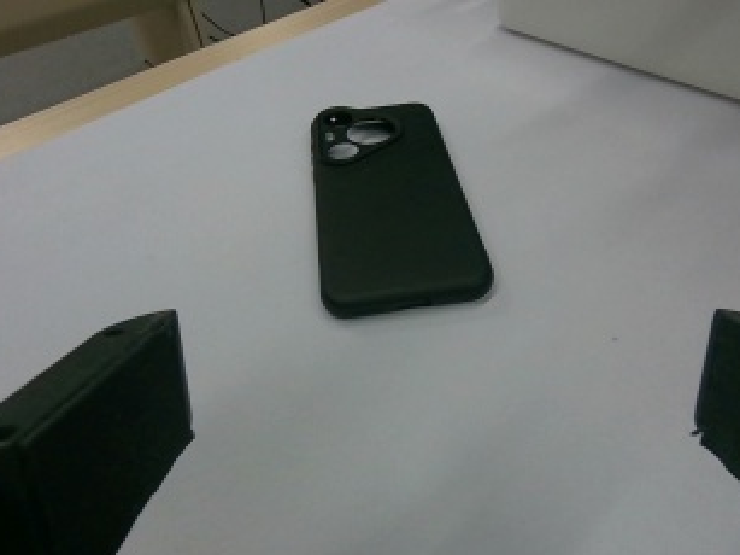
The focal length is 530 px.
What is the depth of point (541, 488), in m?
0.178
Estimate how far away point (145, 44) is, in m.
1.840
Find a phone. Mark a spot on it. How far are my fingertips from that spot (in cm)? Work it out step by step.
Where the fingertips would meet: at (444, 324), depth ≈ 11.4 cm
Phone: at (398, 211), depth ≈ 26.7 cm
Ahead = object depth − fingertip depth = 26.7 − 11.4 = 15.3 cm
Right of the fingertips ≈ -1.0 cm
Down from the fingertips ≈ -4.8 cm
Distance = √(ahead² + right² + down²) = √(15.3² + (-1.0)² + (-4.8)²) = 16.1 cm
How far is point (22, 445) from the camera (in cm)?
5.5
